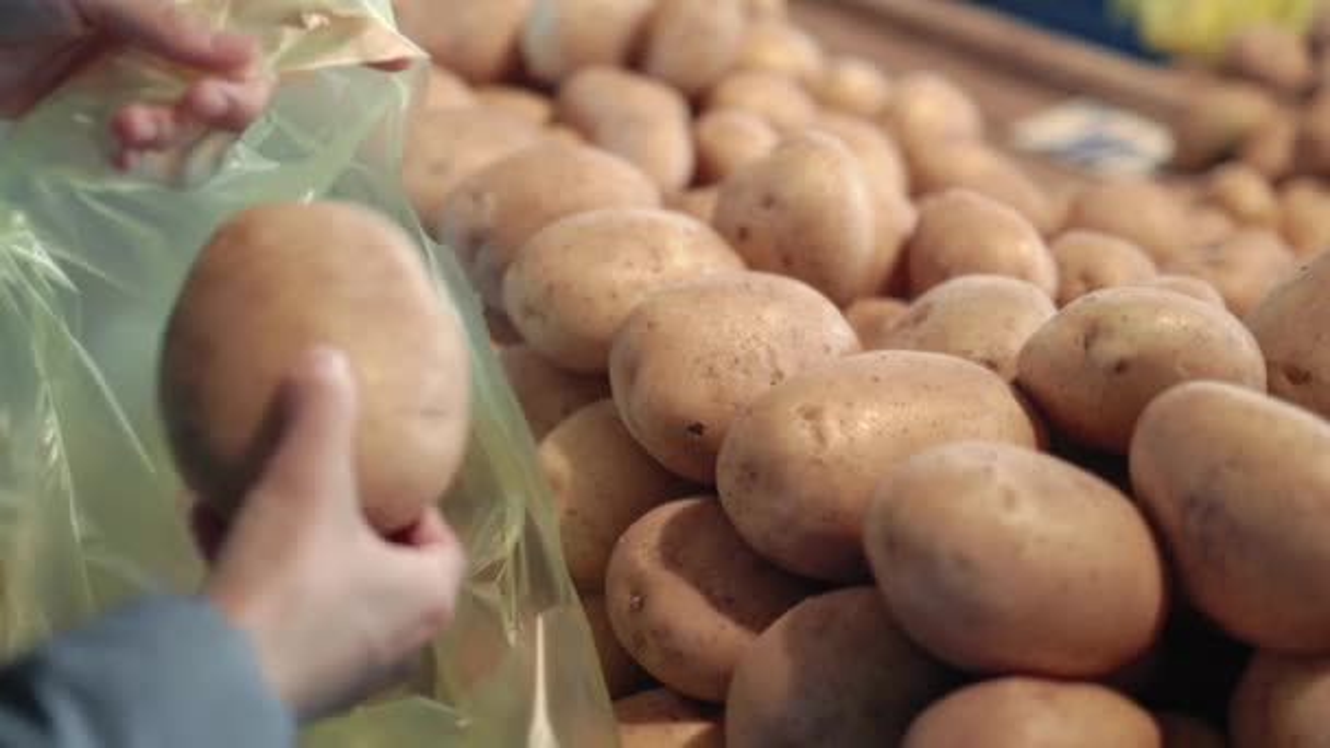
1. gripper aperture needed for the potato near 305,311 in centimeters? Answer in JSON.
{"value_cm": 9.0}
